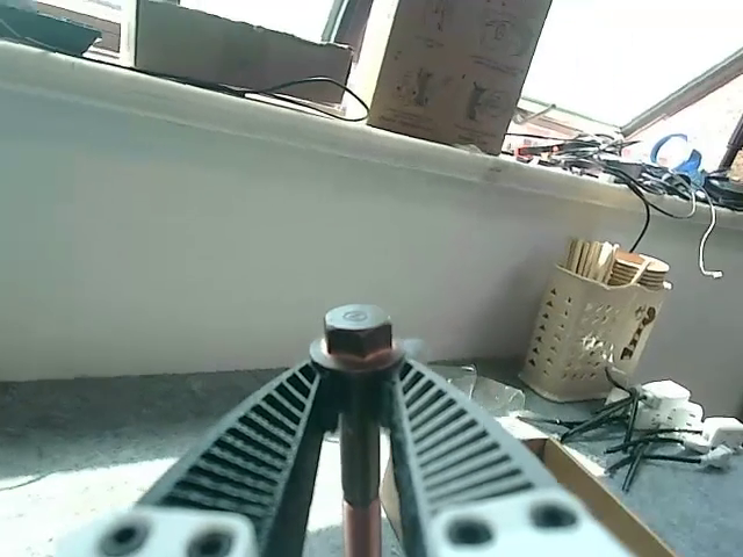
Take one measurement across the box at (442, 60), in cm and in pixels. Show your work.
Actual size ~ 18.5 cm
Opposite edges: (364, 43), (525, 78)
Apparent size = sqrt((525 - 364)**2 + (78 - 43)**2) = 165 px
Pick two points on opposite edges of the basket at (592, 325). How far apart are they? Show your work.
Actual size ~ 14.4 cm
Opposite edges: (536, 319), (642, 351)
Apparent size = sqrt((642 - 536)**2 + (351 - 319)**2) = 111 px
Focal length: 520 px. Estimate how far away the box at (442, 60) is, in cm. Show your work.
Depth = focal length * actual size / apparent size = 520 * 18.5 / 165 = 58.3 cm
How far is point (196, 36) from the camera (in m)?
0.416
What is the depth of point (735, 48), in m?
1.129
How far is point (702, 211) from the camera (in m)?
0.739
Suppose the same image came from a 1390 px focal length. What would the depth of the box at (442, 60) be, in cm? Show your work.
Depth = focal length * actual size / apparent size = 1390 * 18.5 / 165 = 155.8 cm
